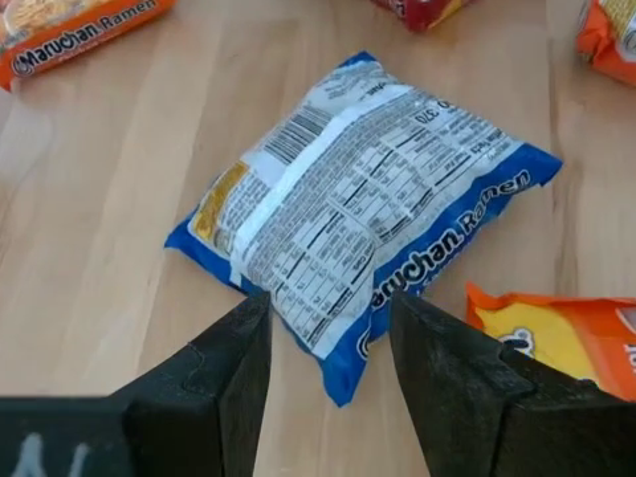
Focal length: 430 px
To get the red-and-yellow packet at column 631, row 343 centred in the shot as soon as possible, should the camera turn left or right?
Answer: right
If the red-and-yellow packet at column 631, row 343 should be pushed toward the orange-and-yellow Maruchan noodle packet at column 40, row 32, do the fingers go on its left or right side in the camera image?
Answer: right
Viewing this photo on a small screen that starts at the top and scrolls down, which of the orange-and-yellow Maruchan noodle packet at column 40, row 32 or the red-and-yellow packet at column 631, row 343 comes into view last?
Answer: the red-and-yellow packet
